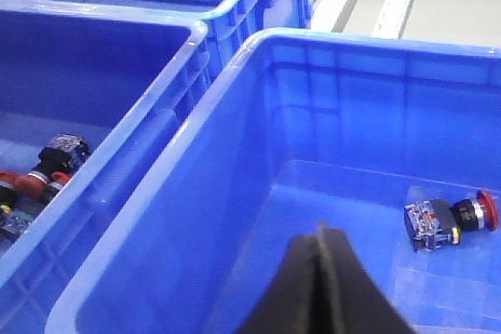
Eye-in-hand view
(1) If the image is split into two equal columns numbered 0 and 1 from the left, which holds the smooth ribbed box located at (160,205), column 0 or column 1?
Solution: column 0
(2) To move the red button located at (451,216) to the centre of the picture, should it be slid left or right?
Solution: left
